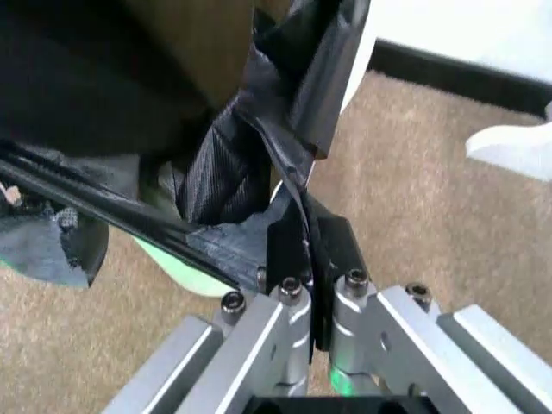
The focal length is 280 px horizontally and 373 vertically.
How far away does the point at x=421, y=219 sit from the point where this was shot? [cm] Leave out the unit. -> 44.3
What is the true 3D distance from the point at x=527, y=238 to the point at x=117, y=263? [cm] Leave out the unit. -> 62.1
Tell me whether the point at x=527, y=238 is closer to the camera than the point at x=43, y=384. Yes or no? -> No.
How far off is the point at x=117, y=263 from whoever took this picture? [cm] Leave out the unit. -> 37.8
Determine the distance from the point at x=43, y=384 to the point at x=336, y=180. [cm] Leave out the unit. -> 43.5
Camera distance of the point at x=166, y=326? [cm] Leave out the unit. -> 35.5
